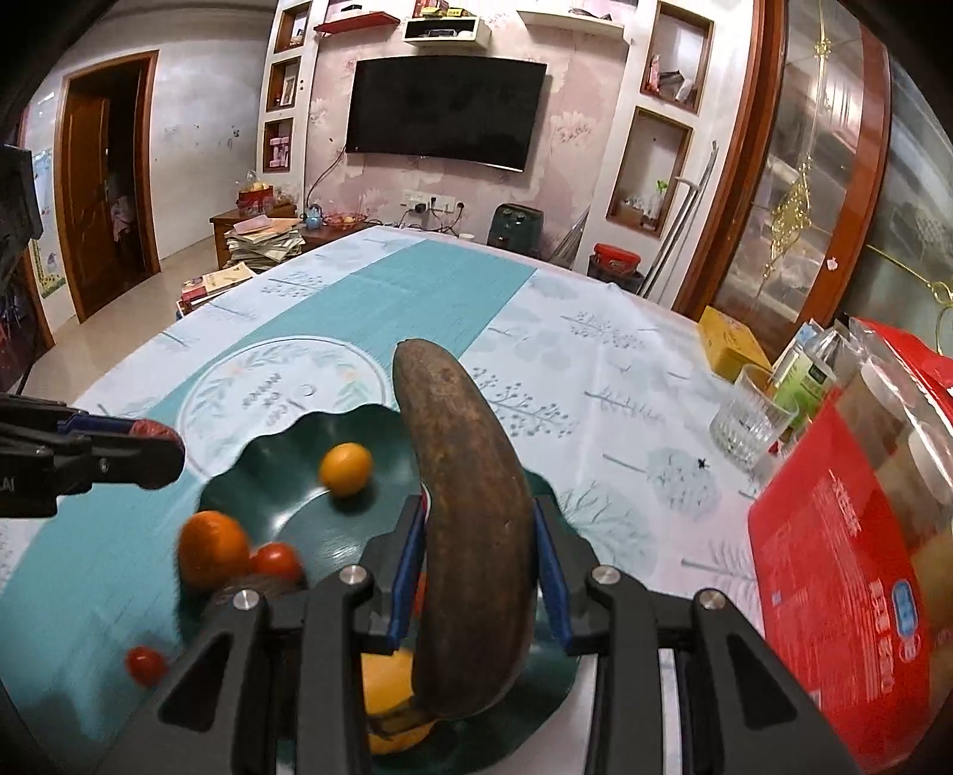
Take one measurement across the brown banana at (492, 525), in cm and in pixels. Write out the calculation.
True size ≈ 3.1 cm
Edge pixels: (426, 530), (533, 523)
Apparent size = √((533 - 426)² + (530 - 523)²) = 107 px
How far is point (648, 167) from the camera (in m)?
1.32
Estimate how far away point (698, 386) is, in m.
0.42
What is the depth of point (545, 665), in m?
0.15
